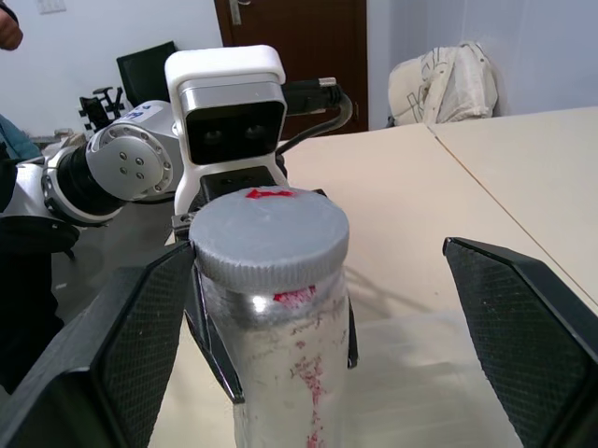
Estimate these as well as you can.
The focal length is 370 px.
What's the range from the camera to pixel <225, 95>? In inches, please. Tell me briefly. About 5.3 in from the camera.
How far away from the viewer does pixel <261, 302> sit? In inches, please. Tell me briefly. It's about 3.7 in away.
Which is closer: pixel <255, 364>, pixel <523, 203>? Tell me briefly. Pixel <255, 364> is nearer.
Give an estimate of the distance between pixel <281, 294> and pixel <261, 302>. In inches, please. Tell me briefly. Approximately 0.2 in.
